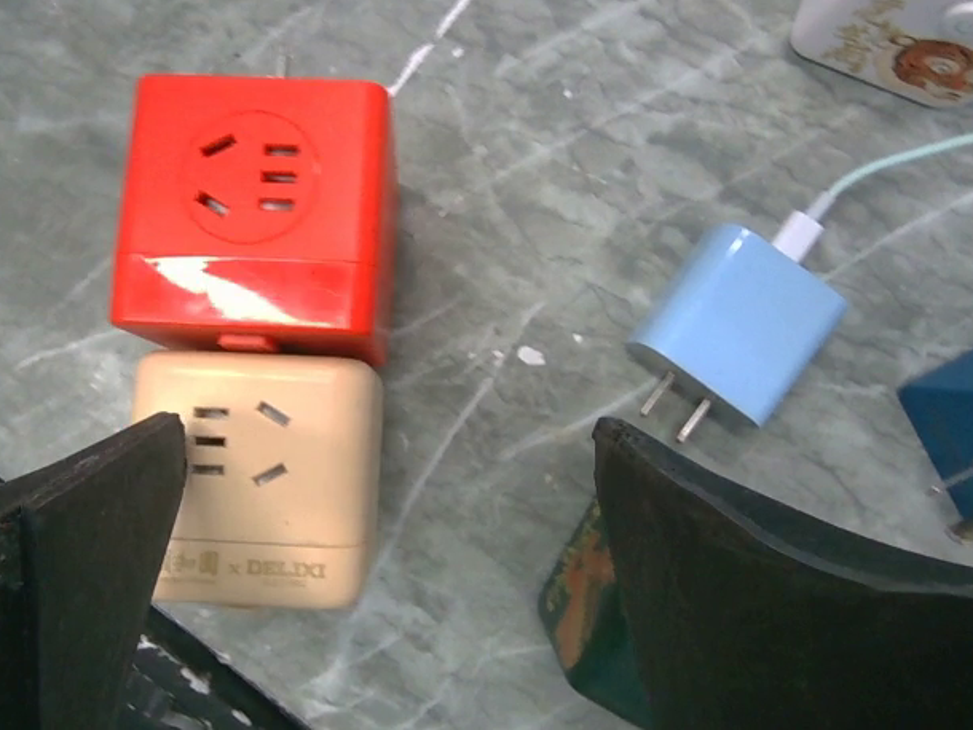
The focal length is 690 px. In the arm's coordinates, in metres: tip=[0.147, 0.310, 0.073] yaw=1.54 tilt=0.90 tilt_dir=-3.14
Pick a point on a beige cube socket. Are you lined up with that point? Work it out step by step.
Beige cube socket: pixel (279, 412)
Spot straight below the gripper: (405, 410)
Gap right in the picture ≈ -0.024 m
Gap up in the picture ≈ 0.004 m
Picture right, in the arm's axes = (cos(yaw), sin(yaw)) = (cos(1.54), sin(1.54)) = (0.031, 1.000)
Picture up, in the arm's axes = (-sin(yaw), cos(yaw)) = (-1.000, 0.031)
Move = gap right * picture right + gap up * picture up = -0.024 * (0.031, 1.000) + 0.004 * (-1.000, 0.031) = (-0.005, -0.024) m
Target = tip + move = (0.147, 0.310) + (-0.005, -0.024) = (0.142, 0.286) m
Distance to move = sqrt((-0.005)^2 + (-0.024)^2) = 0.025 m
Lined up (within 0.02 m)? 0.025 >= 0.02, so no
